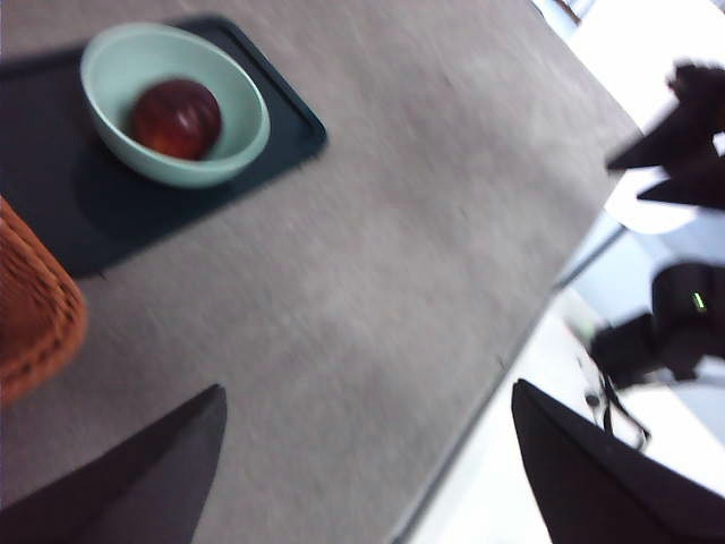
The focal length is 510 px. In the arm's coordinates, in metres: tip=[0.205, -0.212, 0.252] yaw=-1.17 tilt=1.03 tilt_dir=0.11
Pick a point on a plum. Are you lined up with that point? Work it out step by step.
Plum: pixel (176, 117)
Spot straight below the gripper: (201, 534)
Error right in the image ~ -0.073 m
Error up in the image ~ 0.241 m
Image right, in the arm's axes = (cos(yaw), sin(yaw)) = (cos(-1.17), sin(-1.17)) = (0.390, -0.921)
Image up, in the arm's axes = (-sin(yaw), cos(yaw)) = (0.921, 0.390)
Move = error right * image right + error up * image up = -0.073 * (0.390, -0.921) + 0.241 * (0.921, 0.390) = (0.193, 0.161) m
Goal = tip + move = (0.205, -0.212) + (0.193, 0.161) = (0.398, -0.051) m
Length of the move = sqrt(0.193**2 + 0.161**2) = 0.251 m
Lined up (within 0.02 m)? 0.251 >= 0.02, so no
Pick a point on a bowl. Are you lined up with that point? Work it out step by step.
Bowl: pixel (244, 136)
Spot straight below the gripper: (201, 534)
Error right in the image ~ -0.025 m (measured parallel to the ground, though from here the point appears right of the landing spot)
Error up in the image ~ 0.264 m
Image right, in the arm's axes = (cos(yaw), sin(yaw)) = (cos(-1.17), sin(-1.17)) = (0.390, -0.921)
Image up, in the arm's axes = (-sin(yaw), cos(yaw)) = (0.921, 0.390)
Move = error right * image right + error up * image up = -0.025 * (0.390, -0.921) + 0.264 * (0.921, 0.390) = (0.233, 0.126) m
Goal = tip + move = (0.205, -0.212) + (0.233, 0.126) = (0.438, -0.086) m
Length of the move = sqrt(0.233**2 + 0.126**2) = 0.265 m
Lined up (within 0.02 m)? 0.265 >= 0.02, so no
